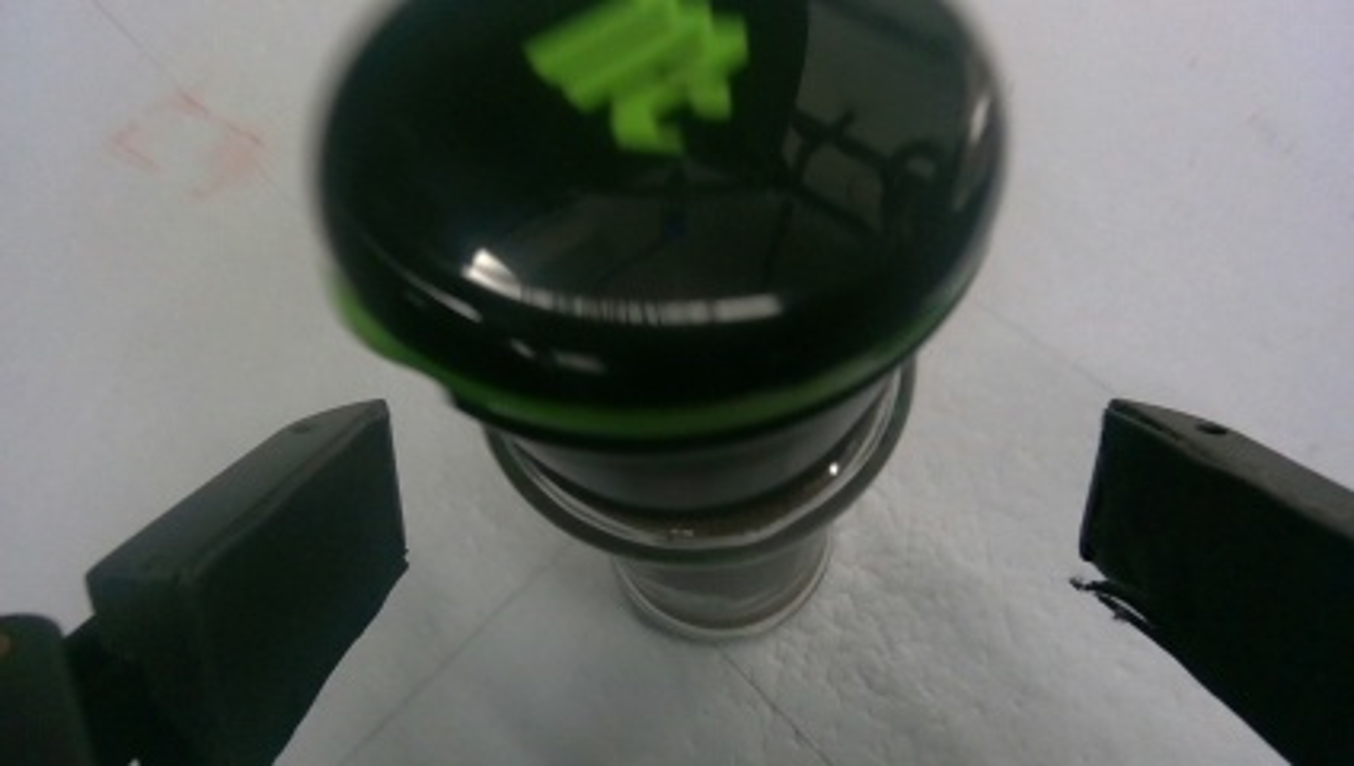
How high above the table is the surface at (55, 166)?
0.000 meters

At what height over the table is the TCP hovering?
0.033 meters

